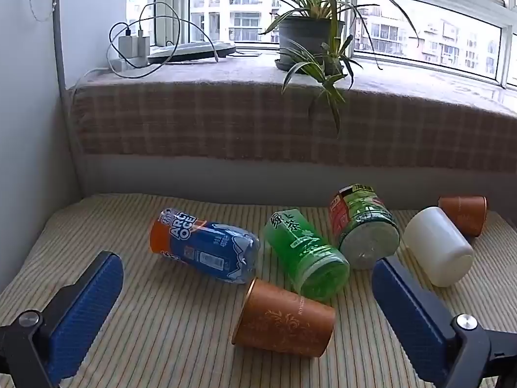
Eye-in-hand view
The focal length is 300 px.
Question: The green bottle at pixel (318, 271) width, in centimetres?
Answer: 5.7 centimetres.

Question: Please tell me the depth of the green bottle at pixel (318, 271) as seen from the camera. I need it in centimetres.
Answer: 29.2 centimetres.

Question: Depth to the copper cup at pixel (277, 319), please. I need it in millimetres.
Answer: 237 millimetres.

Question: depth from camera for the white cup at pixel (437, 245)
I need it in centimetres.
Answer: 31.5 centimetres.

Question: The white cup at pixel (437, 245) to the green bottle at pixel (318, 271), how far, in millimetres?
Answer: 170 millimetres.

